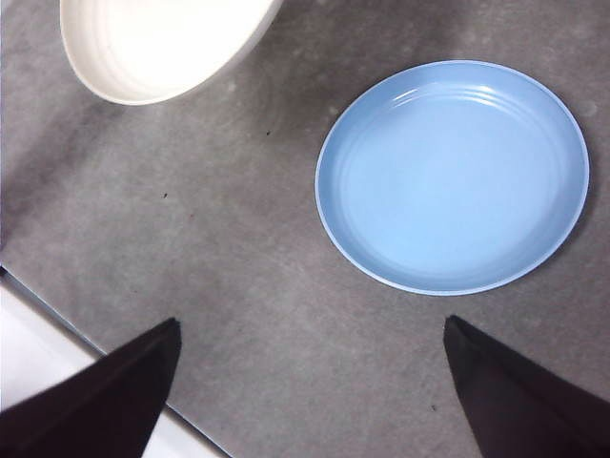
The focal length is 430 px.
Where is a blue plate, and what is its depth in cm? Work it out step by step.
Pixel: (452, 174)
Edges: (315, 178), (587, 178)
Span in pixels = 587 − 315 = 272 px
Physical span ≈ 19.8 cm
Depth = focal length × physical span ÷ span in pixels = 430 × 19.8 ÷ 272 = 31.3 cm
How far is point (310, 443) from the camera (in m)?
0.310
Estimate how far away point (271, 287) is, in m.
0.364
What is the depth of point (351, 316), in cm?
33.6
